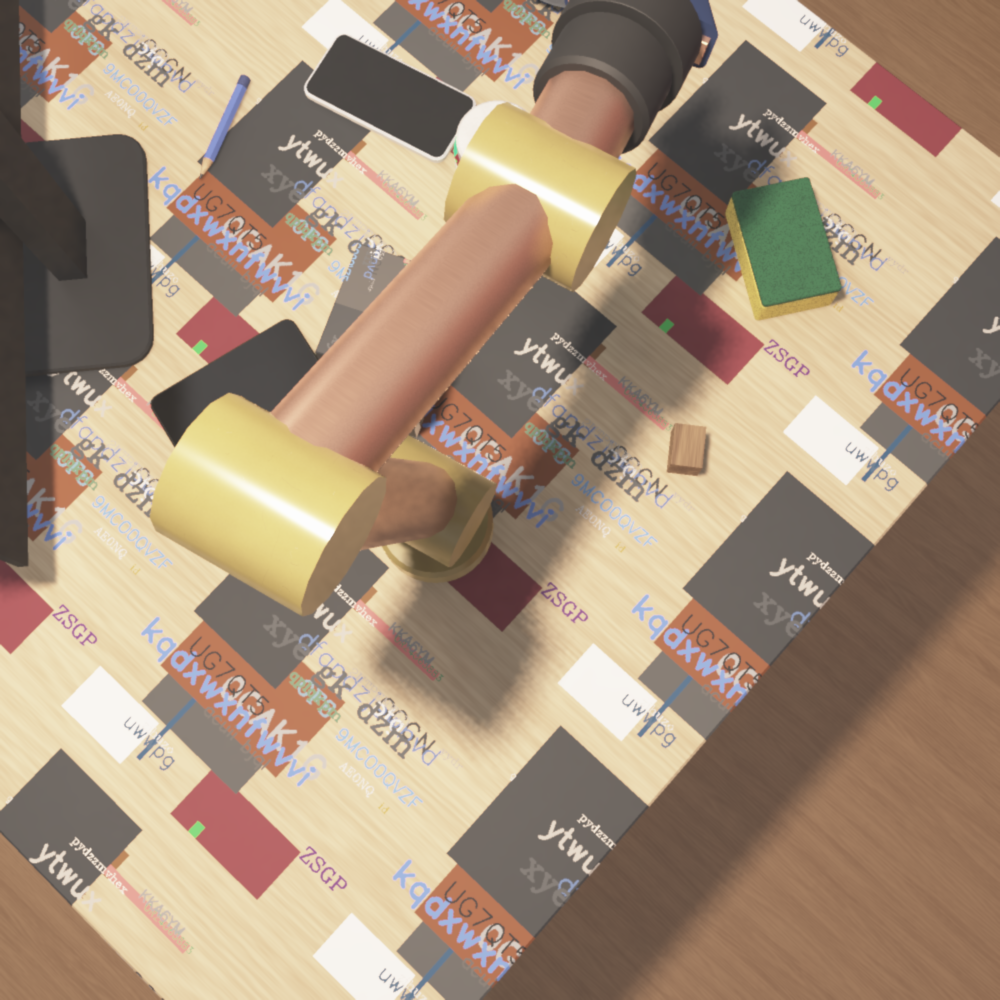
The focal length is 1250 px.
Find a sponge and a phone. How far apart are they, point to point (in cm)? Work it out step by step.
Sponge: pixel (782, 248), depth ~ 106.4 cm
Phone: pixel (389, 97), depth ~ 113.2 cm
Gap in the image plane ~ 37.3 cm
Depth gap = 113.2 - 106.4 = 6.8 cm
Total distance = sqrt(gap in the image plane**2 + depth gap**2) = sqrt(37.3**2 + 6.8**2) = 37.9 cm
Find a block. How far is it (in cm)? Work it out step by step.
Position in the image: (686, 449)
Opposite edges: (683, 474), (689, 425)
Span in the image = sqrt((689 - 683)**2 + (474 - 425)**2) = 49 px
Actual span ~ 4.2 cm
Distance from the camera = focal length * actual span / span in the image = 1250 * 4.2 / 49 = 107.1 cm
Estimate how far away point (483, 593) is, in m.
1.044
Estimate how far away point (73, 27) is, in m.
1.160
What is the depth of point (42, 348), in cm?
108.3
